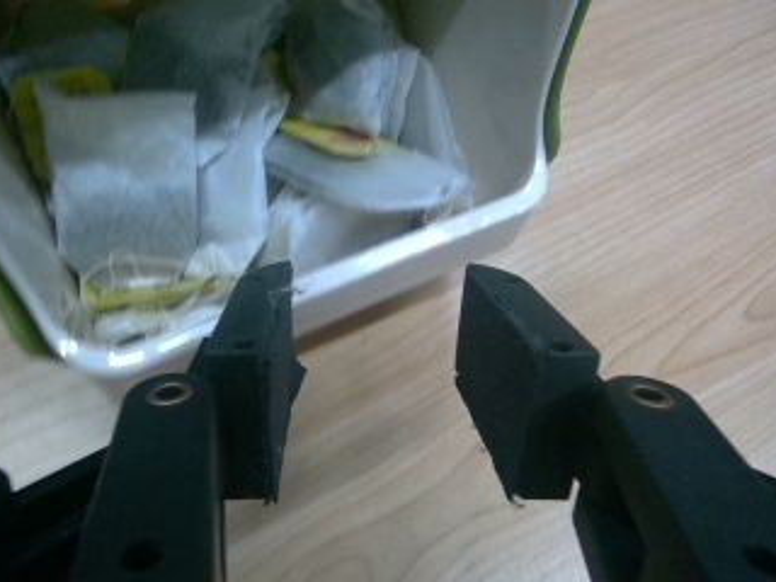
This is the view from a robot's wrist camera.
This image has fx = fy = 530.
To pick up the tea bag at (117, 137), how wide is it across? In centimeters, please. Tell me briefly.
The width across the tea bag at (117, 137) works out to 3.7cm.
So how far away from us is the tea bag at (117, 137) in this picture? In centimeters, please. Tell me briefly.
The tea bag at (117, 137) lies at roughly 14.2cm from the camera.
